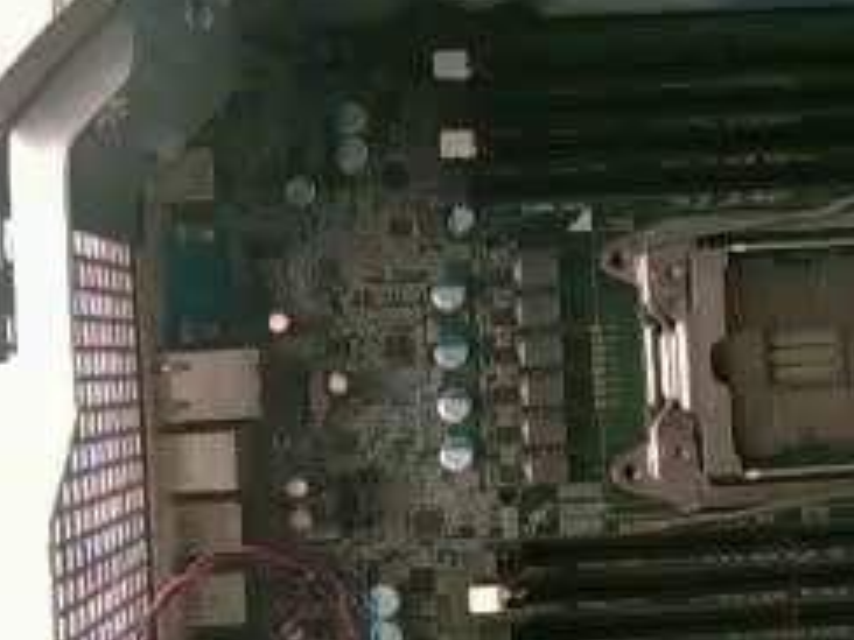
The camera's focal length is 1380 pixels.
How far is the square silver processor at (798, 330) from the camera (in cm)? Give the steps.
Actual size ≈ 7.1 cm
Edge pixels: (788, 216), (813, 487)
Size in pixels = sqrt((813 - 788)^2 + (487 - 216)^2) = 272 px
Depth = focal length * actual size / size in pixels = 1380 * 7.1 / 272 = 36.0 cm
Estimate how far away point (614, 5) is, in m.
0.36
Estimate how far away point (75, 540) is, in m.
0.26
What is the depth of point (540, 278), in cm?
35.7
